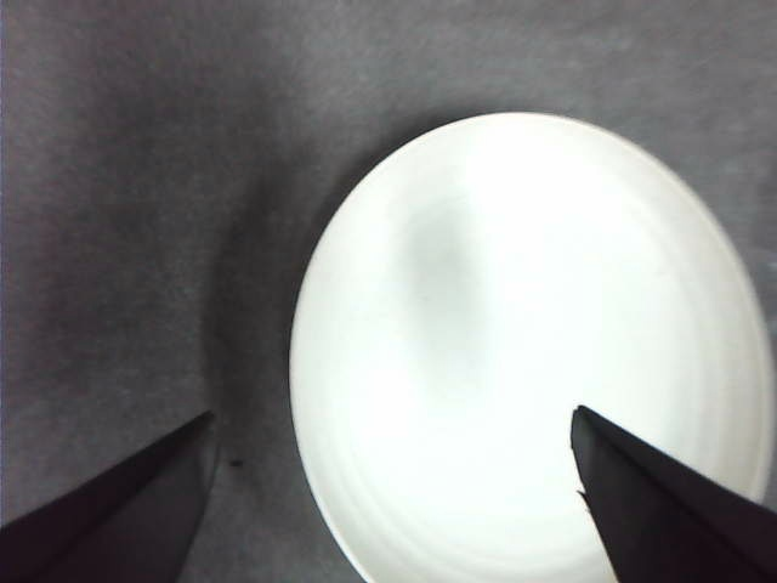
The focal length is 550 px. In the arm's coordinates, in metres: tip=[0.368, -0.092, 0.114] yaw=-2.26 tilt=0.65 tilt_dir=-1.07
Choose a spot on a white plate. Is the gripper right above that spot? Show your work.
White plate: at (519, 270)
Spot straight below the gripper: (341, 425)
Offset right in the picture ≈ 0.077 m
Offset up in the picture ≈ 0.065 m
Picture right, in the arm's axes = (cos(yaw), sin(yaw)) = (cos(-2.26), sin(-2.26)) = (-0.636, -0.772)
Picture up, in the arm's axes = (-sin(yaw), cos(yaw)) = (0.772, -0.636)
Move = offset right * picture right + offset up * picture up = 0.077 * (-0.636, -0.772) + 0.065 * (0.772, -0.636) = (0.001, -0.101) m
Target = tip + move = (0.368, -0.092) + (0.001, -0.101) = (0.369, -0.193) m
Distance to move = sqrt(0.001^2 + (-0.101)^2) = 0.101 m
Lined up (within 0.02 m)? 0.101 >= 0.02, so no
